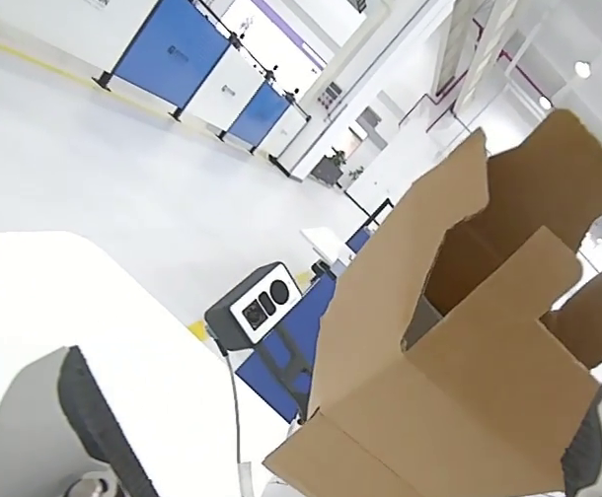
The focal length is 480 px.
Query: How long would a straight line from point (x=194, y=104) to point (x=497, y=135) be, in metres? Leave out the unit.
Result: 4.256
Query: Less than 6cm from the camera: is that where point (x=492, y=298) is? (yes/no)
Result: No.
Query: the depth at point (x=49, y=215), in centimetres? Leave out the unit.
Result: 227.6
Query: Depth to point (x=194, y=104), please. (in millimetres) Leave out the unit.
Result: 5651
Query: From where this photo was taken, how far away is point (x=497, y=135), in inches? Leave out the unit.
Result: 280.9
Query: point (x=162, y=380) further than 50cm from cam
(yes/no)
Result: Yes.
